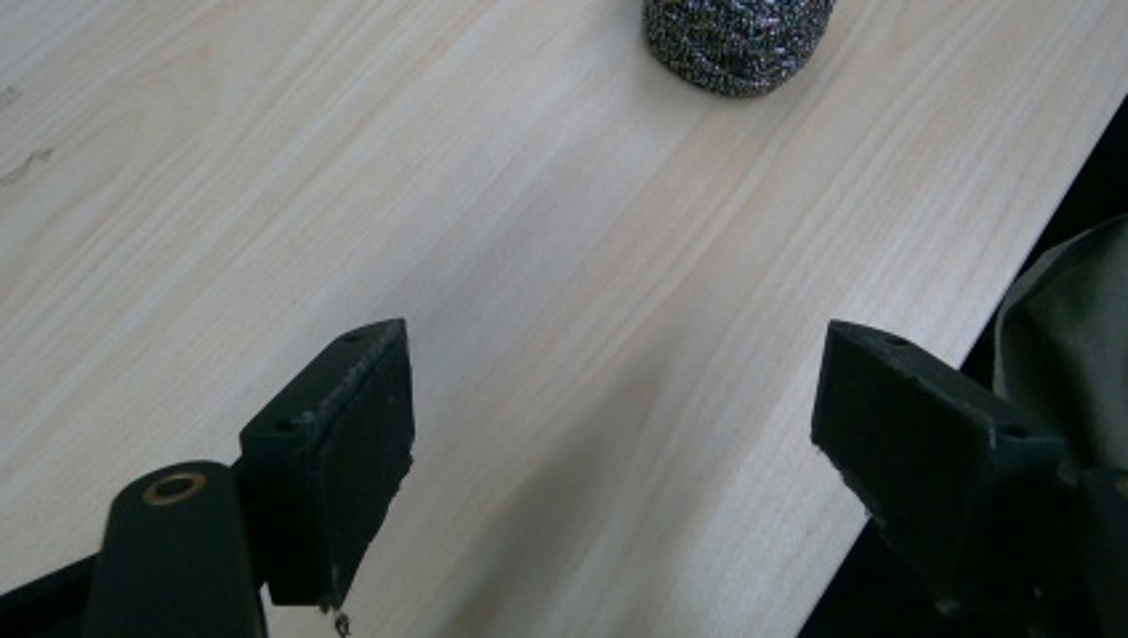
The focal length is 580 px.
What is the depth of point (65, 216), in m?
0.181
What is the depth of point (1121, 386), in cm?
24.8
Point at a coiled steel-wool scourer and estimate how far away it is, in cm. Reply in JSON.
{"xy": [735, 46], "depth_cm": 16.6}
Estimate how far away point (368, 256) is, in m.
0.176
